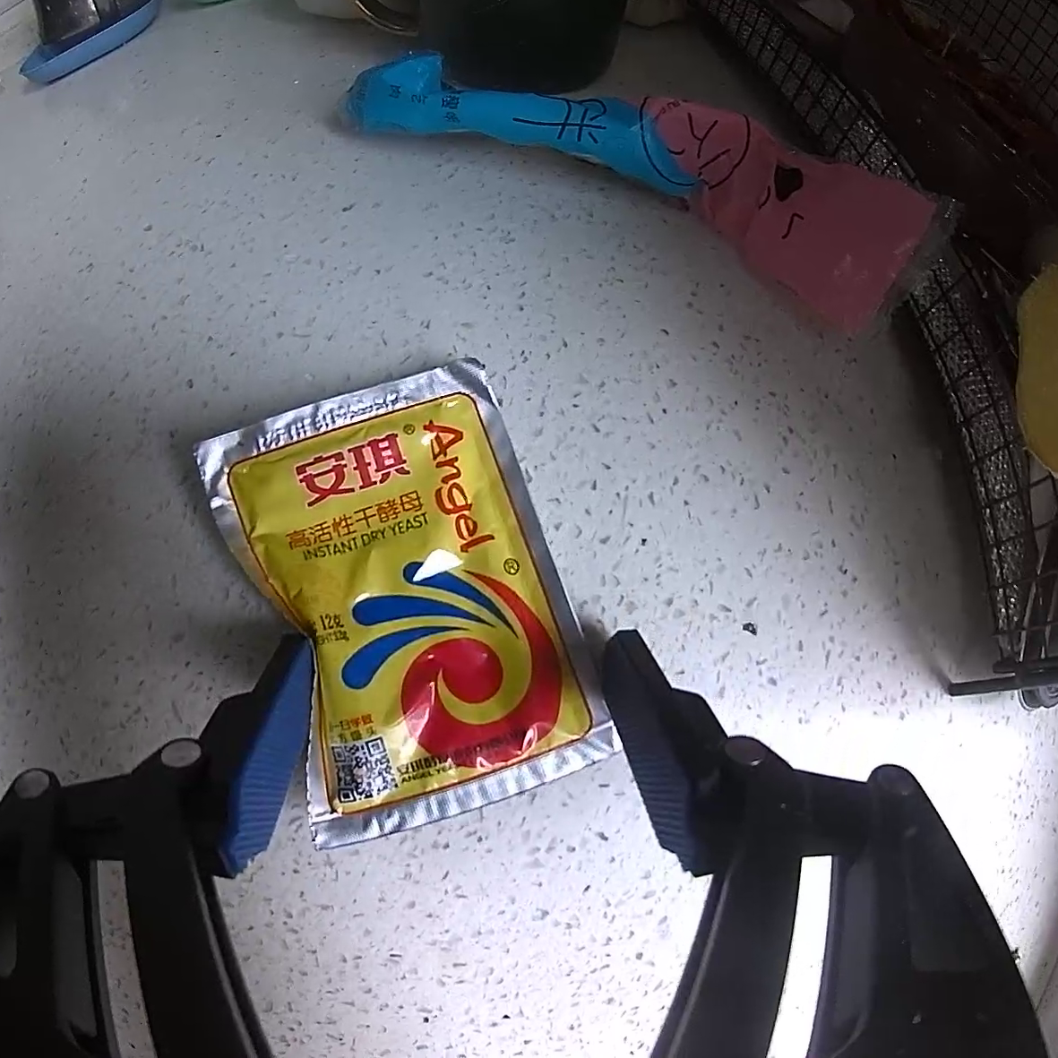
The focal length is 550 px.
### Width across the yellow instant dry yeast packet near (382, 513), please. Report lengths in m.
About 0.056 m across.

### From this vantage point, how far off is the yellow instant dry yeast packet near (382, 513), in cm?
It's roughly 12.2 cm from the lens.

